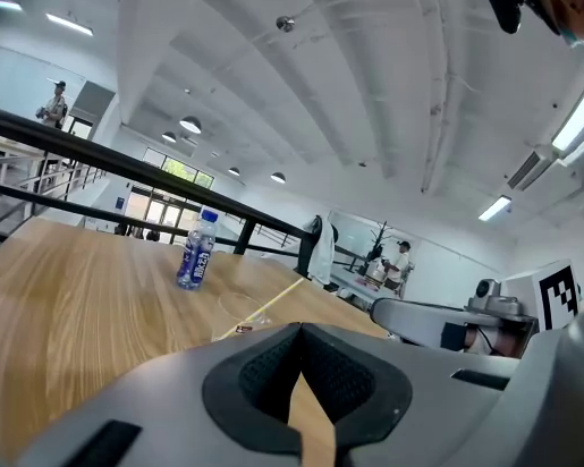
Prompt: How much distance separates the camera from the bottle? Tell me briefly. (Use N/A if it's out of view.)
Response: 15.2 inches or so.

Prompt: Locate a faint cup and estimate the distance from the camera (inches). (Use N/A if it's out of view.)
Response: (238, 308), 12.2 inches

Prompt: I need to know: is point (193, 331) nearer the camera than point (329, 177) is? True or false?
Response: True.

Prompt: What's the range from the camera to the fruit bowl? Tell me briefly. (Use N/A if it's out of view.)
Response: N/A

